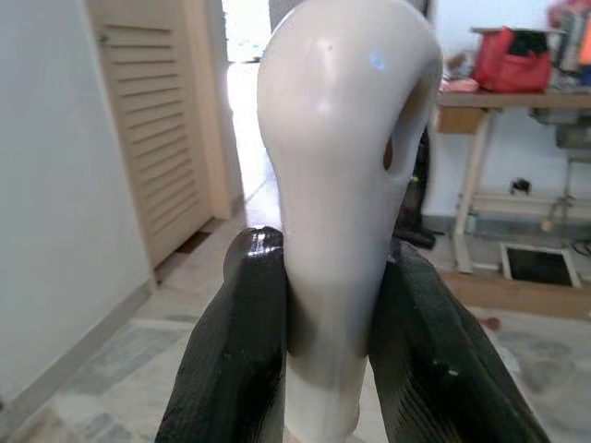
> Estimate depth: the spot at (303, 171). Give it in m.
0.062 meters
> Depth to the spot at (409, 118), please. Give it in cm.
6.7 centimeters
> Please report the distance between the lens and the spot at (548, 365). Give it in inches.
40.6 inches
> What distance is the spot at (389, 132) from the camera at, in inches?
2.4 inches
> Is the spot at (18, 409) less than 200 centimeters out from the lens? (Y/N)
Y
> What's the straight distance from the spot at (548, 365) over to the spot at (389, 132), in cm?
125.0 centimeters
